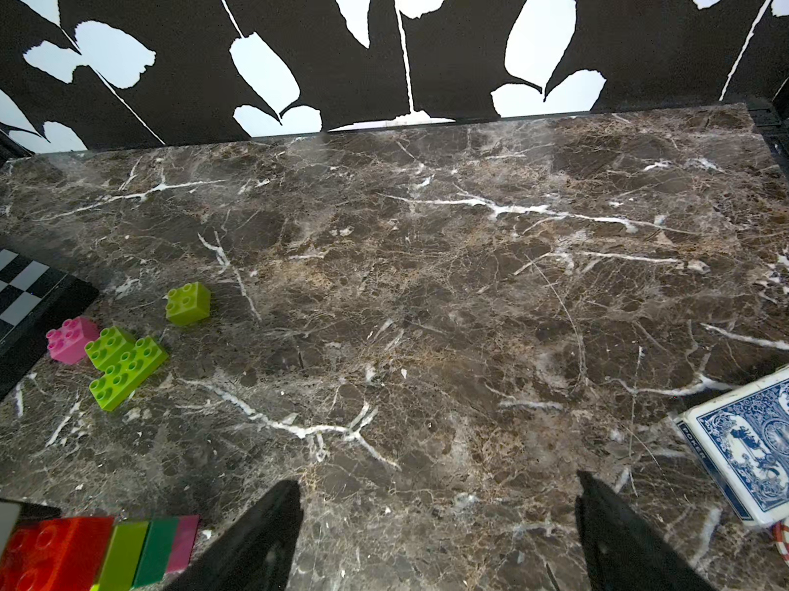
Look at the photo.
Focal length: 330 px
A curtain drawn across the picture starting from the right side would cover which first, the pink brick at 76,333 or the blue card deck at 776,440?
The blue card deck.
In which direction, left or right, would the blue card deck travel across the frame if it were brought toward the middle?
Left.
Cropping in from just one edge, from which edge, top or bottom, would the lime brick at 188,300 survive longer than the blue card deck?
Bottom.
